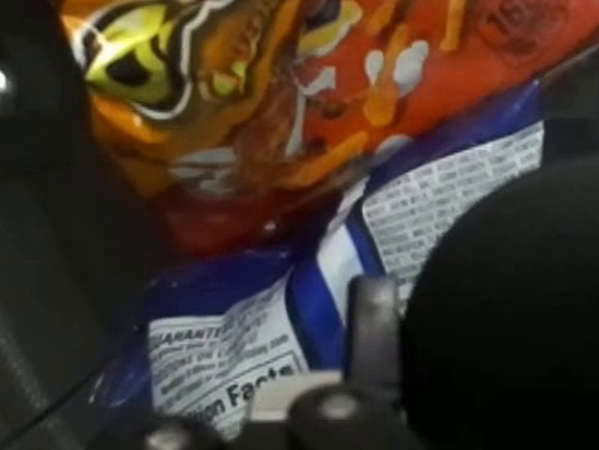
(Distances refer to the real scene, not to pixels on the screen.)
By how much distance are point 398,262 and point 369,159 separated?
0.082 ft

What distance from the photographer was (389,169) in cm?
22.7

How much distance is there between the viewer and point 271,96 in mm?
218

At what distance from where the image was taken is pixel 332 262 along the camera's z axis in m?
0.223

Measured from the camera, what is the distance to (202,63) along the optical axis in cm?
20.5

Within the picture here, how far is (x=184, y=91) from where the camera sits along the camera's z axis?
0.208 metres

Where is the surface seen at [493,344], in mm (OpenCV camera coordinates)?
(27, 16, 147)

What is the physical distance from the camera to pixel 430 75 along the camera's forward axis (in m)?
0.226

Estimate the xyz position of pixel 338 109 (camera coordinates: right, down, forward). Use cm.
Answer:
(0.8, -2.4, 22.6)

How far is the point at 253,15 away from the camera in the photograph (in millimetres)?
205

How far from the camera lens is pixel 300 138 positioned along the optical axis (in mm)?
226

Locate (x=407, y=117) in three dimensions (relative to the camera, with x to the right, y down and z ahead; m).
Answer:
(0.023, -0.023, 0.228)

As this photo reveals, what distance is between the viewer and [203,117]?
0.701 feet
